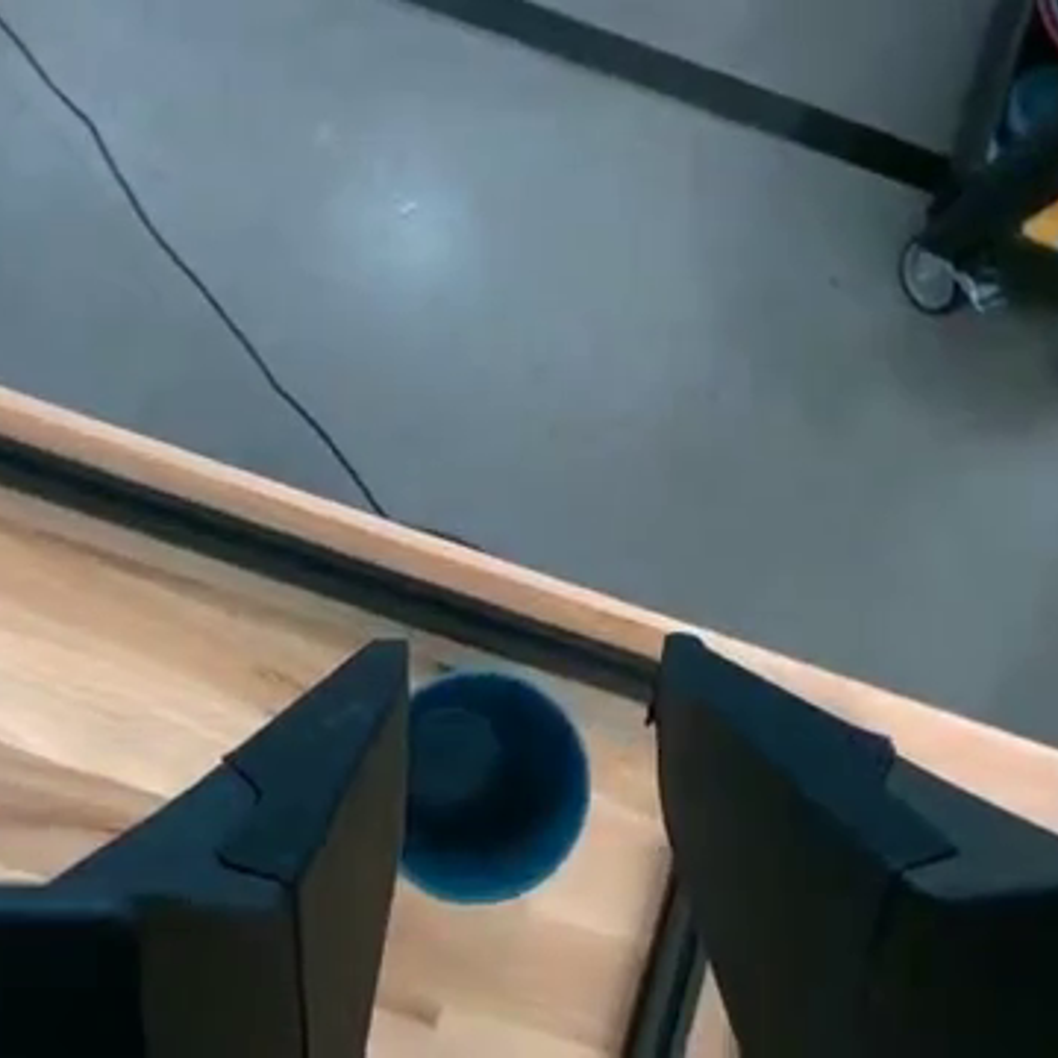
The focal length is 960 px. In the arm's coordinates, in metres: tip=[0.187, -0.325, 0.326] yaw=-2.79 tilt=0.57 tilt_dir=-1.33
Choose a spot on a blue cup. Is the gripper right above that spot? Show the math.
Blue cup: at (495, 750)
Spot straight below the gripper: (442, 722)
Error right in the image: about 0.021 m
Error up in the image: about -0.012 m
Image right, in the arm's axes = (cos(yaw), sin(yaw)) = (cos(-2.79), sin(-2.79)) = (-0.939, -0.344)
Image up, in the arm's axes = (-sin(yaw), cos(yaw)) = (0.344, -0.939)
Move = error right * image right + error up * image up = 0.021 * (-0.939, -0.344) + (-0.012) * (0.344, -0.939) = (-0.024, 0.004) m
Target = tip + move = (0.187, -0.325) + (-0.024, 0.004) = (0.163, -0.321) m
Distance to move = sqrt((-0.024)^2 + 0.004^2) = 0.024 m
Lined up (within 0.02 m)? 0.024 >= 0.02, so no
